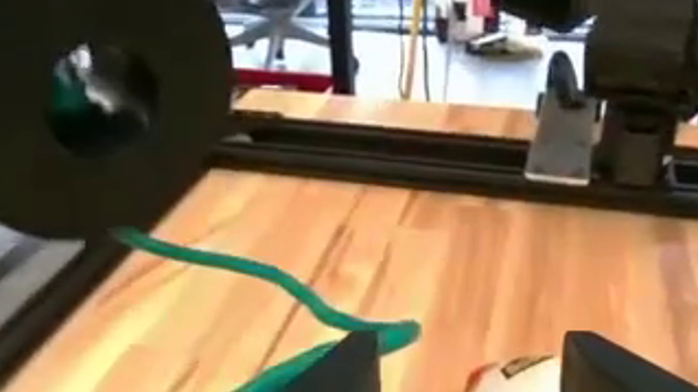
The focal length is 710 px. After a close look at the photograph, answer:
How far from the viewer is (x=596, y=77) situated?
51.5cm

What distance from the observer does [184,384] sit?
1.377 feet

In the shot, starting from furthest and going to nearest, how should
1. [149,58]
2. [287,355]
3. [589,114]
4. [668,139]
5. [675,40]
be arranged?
[589,114]
[668,139]
[675,40]
[287,355]
[149,58]

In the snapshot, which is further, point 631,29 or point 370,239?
point 370,239

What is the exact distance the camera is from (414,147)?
637 mm

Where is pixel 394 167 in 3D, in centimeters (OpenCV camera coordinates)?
(4.0, -2.4, 60.9)

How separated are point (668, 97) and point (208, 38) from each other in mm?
429

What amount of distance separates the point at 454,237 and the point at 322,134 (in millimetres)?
186

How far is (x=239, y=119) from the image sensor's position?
693mm

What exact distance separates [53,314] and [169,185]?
34.3 cm

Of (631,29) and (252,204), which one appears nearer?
(631,29)

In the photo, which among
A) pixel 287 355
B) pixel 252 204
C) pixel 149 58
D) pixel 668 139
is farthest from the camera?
pixel 252 204

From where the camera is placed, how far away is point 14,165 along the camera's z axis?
0.15 m

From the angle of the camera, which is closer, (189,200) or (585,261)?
(585,261)

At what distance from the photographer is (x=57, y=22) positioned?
14.5cm

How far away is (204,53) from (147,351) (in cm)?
31.8

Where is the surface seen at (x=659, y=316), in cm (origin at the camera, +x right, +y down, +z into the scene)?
(20.2, 7.8, 44.4)

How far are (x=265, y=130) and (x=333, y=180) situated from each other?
97mm

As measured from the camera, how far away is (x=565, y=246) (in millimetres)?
519

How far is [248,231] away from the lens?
56.1 centimetres

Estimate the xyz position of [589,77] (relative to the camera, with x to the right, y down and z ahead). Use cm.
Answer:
(17.8, -8.7, 51.9)

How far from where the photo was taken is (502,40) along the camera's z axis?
327.8 centimetres

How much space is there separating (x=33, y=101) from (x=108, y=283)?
0.39 meters
